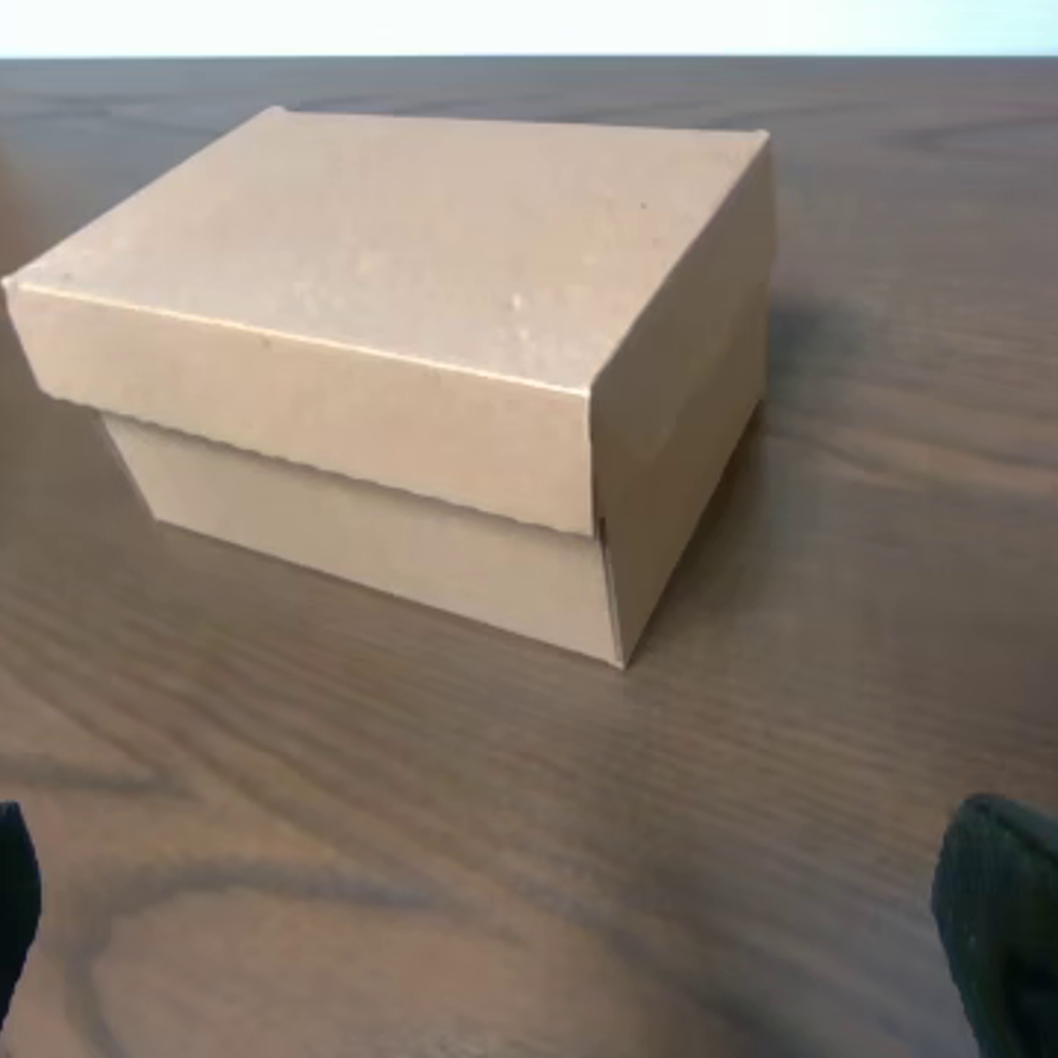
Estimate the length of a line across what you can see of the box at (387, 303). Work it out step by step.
True size ≈ 15.8 cm
Opposite edges: (374, 586), (397, 119)
Apparent size = √((397 - 374)² + (586 - 119)²) = 468 px
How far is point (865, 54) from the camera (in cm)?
53.3
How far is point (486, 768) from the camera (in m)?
0.260
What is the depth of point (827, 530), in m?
0.297
